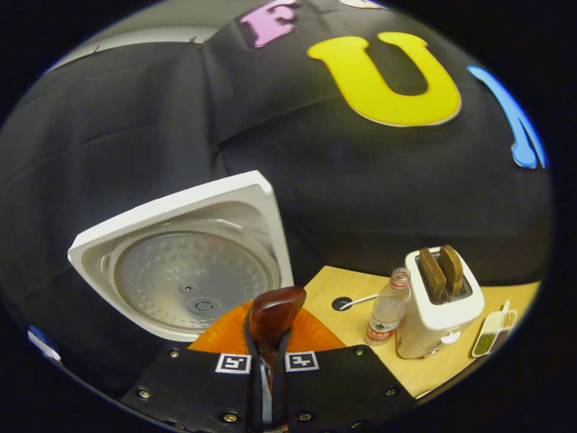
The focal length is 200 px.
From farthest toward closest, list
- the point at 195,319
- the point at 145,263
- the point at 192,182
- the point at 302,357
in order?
the point at 192,182 > the point at 195,319 > the point at 145,263 > the point at 302,357

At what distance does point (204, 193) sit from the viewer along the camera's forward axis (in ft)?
0.45

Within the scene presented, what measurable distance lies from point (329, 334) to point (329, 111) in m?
0.46

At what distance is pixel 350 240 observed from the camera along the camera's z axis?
1.675 feet

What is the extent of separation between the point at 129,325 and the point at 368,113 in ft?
3.41

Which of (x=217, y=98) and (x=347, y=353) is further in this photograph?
(x=217, y=98)

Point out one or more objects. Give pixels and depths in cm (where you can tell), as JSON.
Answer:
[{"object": "water bottle", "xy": [387, 310]}, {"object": "white toaster", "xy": [440, 307]}, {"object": "raised lid", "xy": [188, 273], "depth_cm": 16.7}]

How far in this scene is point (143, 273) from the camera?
147mm

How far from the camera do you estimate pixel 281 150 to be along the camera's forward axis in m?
0.46

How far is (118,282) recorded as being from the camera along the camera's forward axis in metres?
0.13

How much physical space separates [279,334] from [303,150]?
0.44m

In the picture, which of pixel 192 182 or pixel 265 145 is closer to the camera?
pixel 265 145

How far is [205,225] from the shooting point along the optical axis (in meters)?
0.15

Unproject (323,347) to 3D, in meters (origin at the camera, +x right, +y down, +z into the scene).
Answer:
(0.021, 0.076, 0.077)

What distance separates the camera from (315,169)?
0.46 m

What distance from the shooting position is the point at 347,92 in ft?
1.10

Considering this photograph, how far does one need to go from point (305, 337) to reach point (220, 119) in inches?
24.44

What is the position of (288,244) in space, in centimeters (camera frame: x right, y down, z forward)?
(0.2, 9.5, 57.5)
